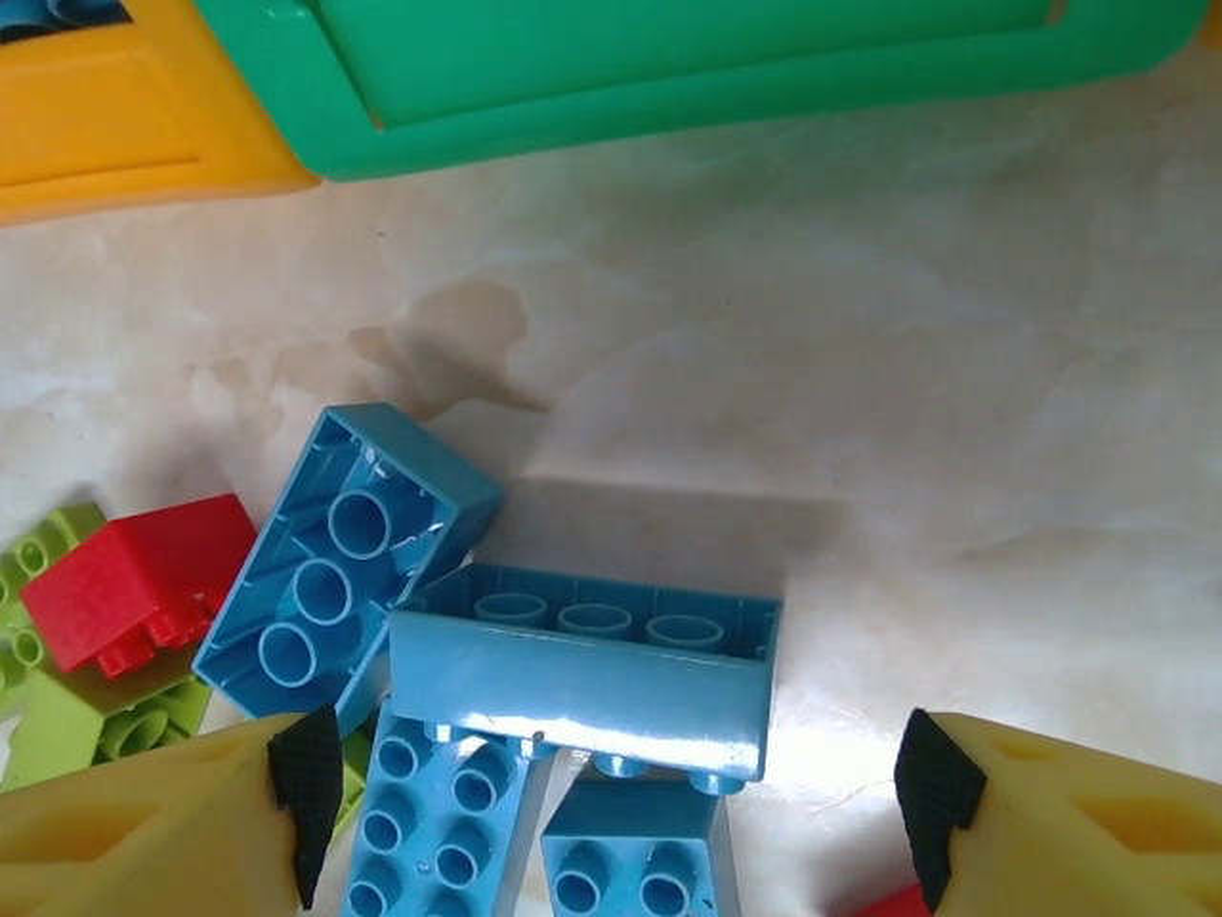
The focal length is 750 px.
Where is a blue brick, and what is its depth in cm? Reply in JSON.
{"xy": [583, 669], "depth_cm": 11.8}
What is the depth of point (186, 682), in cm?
17.1
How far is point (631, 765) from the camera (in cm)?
12.4
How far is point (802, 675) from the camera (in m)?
0.140
